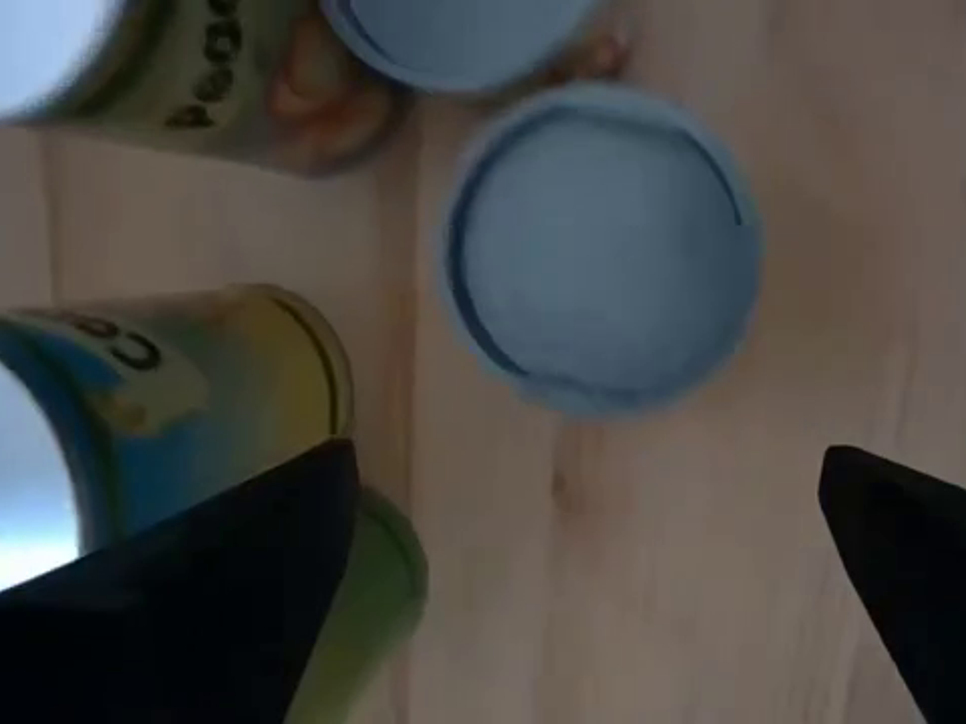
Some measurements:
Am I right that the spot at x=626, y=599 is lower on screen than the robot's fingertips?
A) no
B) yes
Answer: B) yes
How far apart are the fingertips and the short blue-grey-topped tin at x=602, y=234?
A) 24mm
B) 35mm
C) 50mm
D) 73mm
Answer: C) 50mm
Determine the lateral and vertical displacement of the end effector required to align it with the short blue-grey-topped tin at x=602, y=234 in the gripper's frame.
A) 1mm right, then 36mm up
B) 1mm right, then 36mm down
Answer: A) 1mm right, then 36mm up
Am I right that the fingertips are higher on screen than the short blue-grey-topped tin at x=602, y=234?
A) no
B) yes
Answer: A) no
